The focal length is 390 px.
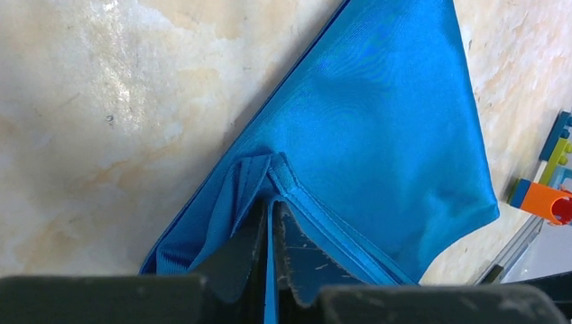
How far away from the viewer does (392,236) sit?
0.26 m

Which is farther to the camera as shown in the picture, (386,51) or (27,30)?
(386,51)

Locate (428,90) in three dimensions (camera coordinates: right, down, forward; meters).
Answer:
(0.081, -0.041, 0.226)

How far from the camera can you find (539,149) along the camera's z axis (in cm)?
48.2

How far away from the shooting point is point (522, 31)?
305 mm

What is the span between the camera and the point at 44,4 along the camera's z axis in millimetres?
83

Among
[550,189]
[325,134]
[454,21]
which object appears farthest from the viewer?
[550,189]

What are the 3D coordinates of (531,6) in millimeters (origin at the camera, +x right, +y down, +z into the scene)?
(186, -118, 300)

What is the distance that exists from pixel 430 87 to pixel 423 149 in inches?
1.61

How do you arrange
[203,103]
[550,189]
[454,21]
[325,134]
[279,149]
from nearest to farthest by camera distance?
[203,103], [279,149], [325,134], [454,21], [550,189]

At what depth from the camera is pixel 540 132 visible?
1.516ft

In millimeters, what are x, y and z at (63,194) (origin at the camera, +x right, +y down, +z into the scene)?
(-59, 9, 100)

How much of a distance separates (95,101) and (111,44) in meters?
0.01

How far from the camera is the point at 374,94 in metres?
0.19

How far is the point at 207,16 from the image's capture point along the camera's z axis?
0.11 metres

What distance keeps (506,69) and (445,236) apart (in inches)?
5.52

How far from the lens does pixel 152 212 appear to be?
0.12m

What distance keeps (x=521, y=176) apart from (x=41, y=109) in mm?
501

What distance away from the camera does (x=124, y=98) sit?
103 mm

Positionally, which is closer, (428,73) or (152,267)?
(152,267)

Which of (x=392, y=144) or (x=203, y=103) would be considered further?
(x=392, y=144)

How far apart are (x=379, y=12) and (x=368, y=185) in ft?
0.31

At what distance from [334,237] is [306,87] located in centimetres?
8.7
